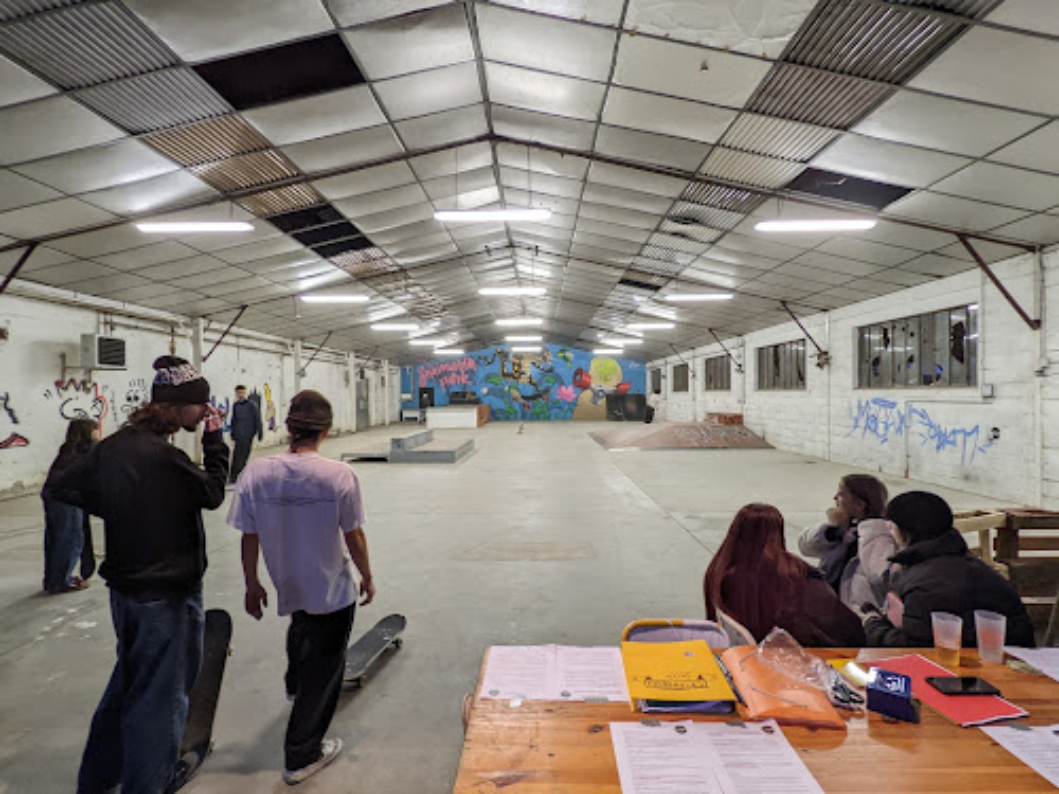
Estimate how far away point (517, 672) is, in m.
1.57
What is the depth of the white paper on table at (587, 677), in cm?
155.0
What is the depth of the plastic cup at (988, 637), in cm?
163.7
